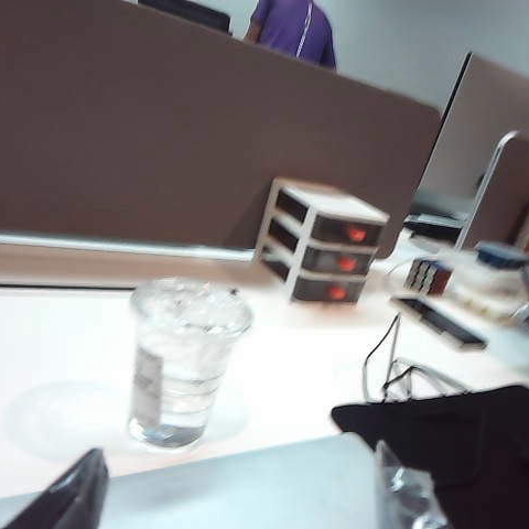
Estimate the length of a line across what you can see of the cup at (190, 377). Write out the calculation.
Actual size ≈ 13.4 cm
Endpoints: (189, 445), (192, 281)
Apparent size = √((192 - 189)² + (445 - 281)²) = 164 px
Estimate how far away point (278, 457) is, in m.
0.403
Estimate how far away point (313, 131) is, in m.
0.823
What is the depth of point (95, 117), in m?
0.658
